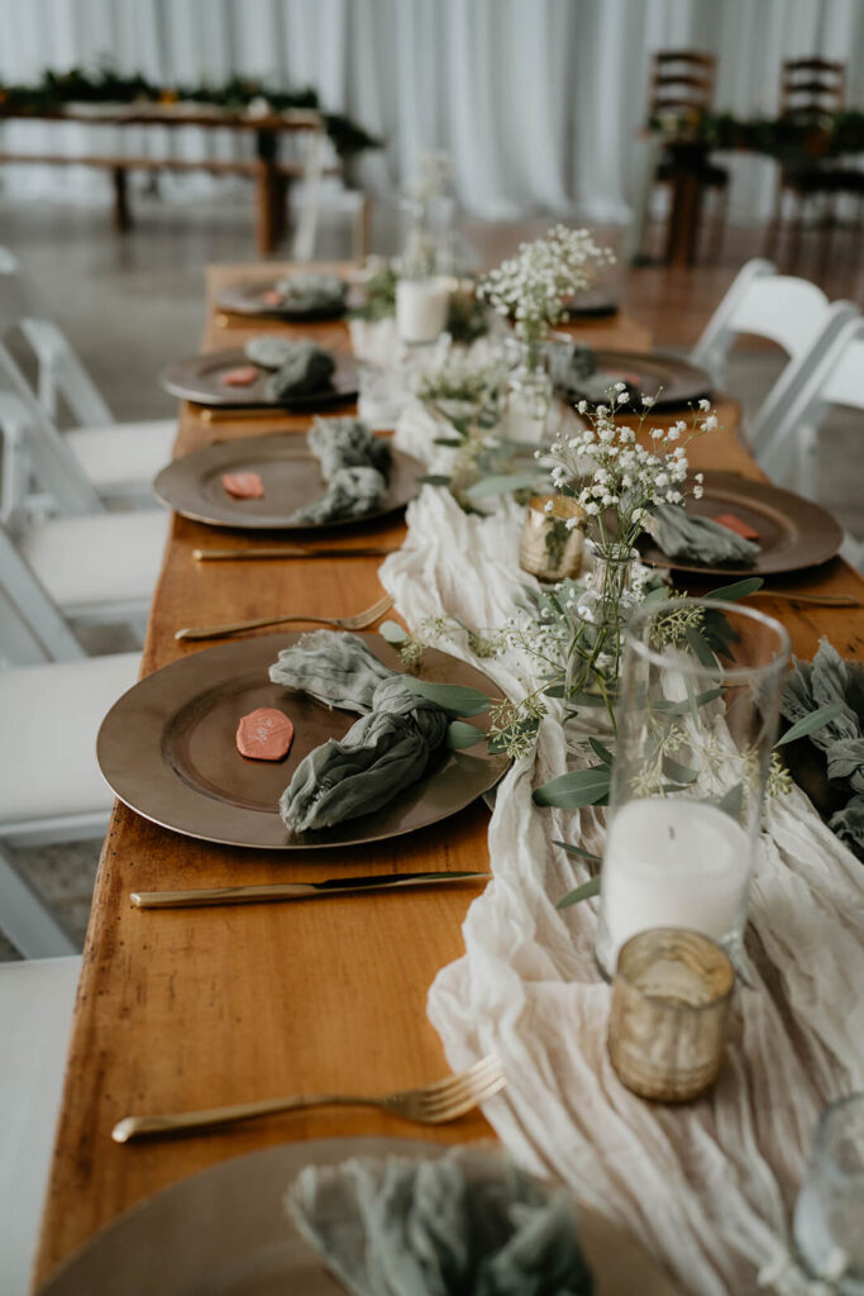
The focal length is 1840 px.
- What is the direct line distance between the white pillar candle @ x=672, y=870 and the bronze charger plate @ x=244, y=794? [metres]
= 0.35
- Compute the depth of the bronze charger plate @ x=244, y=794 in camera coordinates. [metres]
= 1.32
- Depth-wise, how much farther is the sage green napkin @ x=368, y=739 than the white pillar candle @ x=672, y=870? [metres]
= 0.20
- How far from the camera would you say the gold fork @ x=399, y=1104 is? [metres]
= 1.06
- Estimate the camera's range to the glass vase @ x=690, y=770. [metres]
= 1.12
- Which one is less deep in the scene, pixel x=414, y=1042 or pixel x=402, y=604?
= pixel x=414, y=1042
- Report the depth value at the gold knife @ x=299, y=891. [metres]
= 1.23
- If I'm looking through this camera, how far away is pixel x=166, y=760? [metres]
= 1.35
